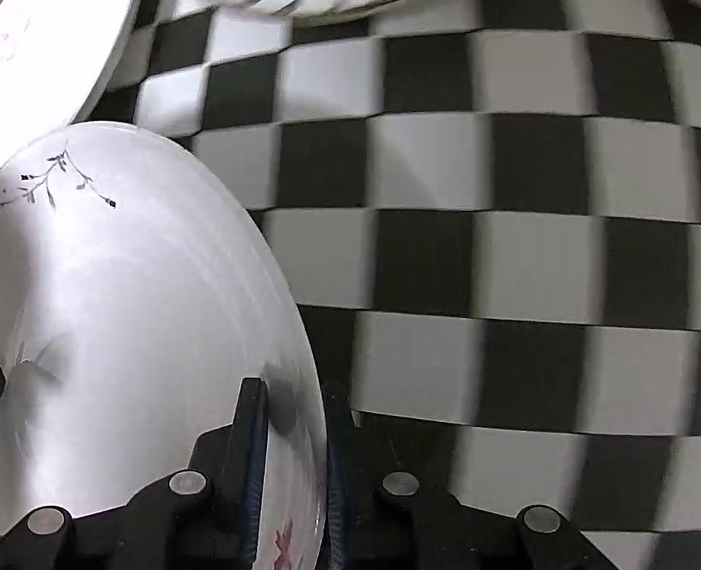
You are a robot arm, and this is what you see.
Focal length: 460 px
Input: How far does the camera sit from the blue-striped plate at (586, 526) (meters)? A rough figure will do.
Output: not in view
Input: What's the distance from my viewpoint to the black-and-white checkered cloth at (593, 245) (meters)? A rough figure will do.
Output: 0.15 meters
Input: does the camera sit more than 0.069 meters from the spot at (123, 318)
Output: yes
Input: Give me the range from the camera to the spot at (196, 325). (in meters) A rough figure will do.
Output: 0.14 meters
